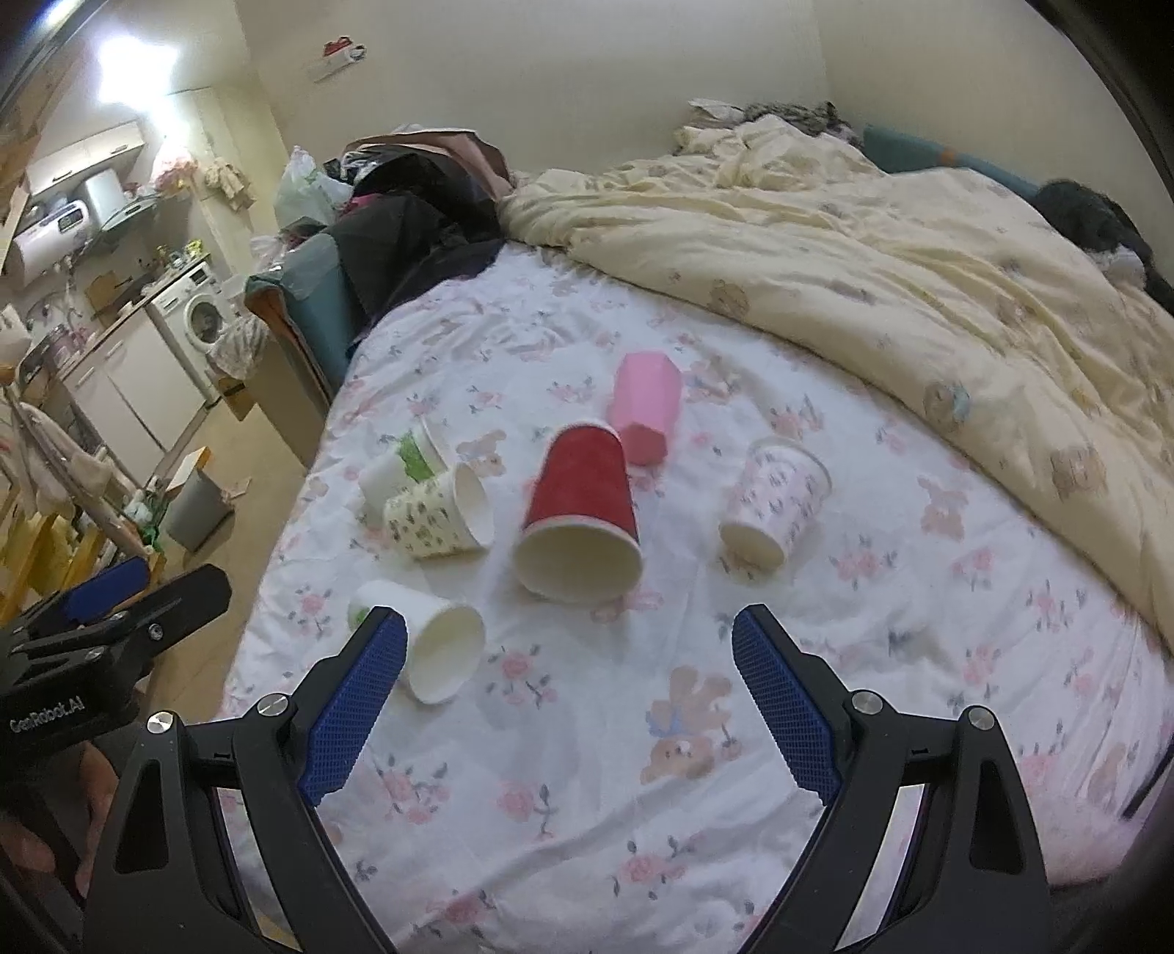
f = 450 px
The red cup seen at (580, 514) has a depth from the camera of 271 millimetres.
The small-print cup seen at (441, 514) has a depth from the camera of 325 millimetres.
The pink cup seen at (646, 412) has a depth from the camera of 378 millimetres.
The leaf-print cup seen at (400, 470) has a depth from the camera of 373 millimetres.
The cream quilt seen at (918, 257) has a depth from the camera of 439 millimetres.
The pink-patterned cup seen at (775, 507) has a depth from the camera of 275 millimetres.
